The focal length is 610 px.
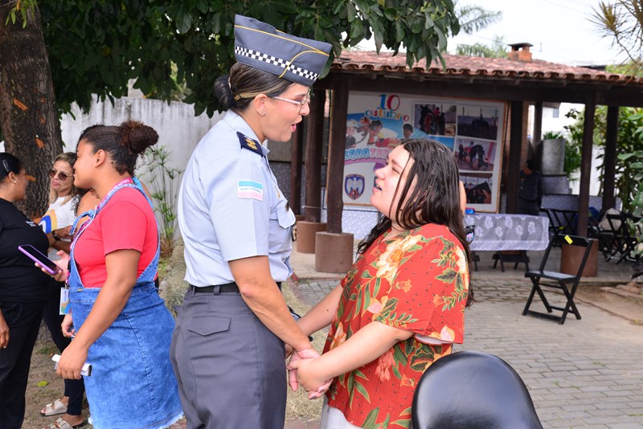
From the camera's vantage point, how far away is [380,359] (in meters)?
1.88

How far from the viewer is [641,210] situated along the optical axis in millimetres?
8555

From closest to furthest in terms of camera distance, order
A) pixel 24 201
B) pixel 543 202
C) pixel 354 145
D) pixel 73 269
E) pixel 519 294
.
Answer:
pixel 73 269 < pixel 24 201 < pixel 519 294 < pixel 354 145 < pixel 543 202

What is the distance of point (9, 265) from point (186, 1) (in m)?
2.33

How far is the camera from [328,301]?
7.34 ft

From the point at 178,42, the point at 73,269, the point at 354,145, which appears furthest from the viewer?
the point at 354,145

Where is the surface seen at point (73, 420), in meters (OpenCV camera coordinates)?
(-1.58, 1.31, 3.89)

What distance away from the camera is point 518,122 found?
421 inches

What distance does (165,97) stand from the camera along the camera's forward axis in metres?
6.58

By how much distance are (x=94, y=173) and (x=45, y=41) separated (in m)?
3.76

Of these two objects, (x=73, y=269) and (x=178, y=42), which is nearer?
(x=73, y=269)

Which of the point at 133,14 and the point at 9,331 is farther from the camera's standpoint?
the point at 133,14

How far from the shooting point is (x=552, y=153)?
16.2 metres

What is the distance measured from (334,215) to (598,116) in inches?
424

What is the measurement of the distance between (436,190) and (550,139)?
1563cm

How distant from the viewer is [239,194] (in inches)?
71.2

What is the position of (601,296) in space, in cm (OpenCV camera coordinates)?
(395, 116, 859)

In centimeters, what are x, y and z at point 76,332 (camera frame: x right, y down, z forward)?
(-98, 48, 245)

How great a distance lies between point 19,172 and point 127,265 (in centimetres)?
159

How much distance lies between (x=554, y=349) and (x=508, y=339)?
1.52 ft

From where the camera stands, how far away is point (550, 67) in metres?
12.2

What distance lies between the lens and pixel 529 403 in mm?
1644

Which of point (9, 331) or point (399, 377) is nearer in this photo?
point (399, 377)
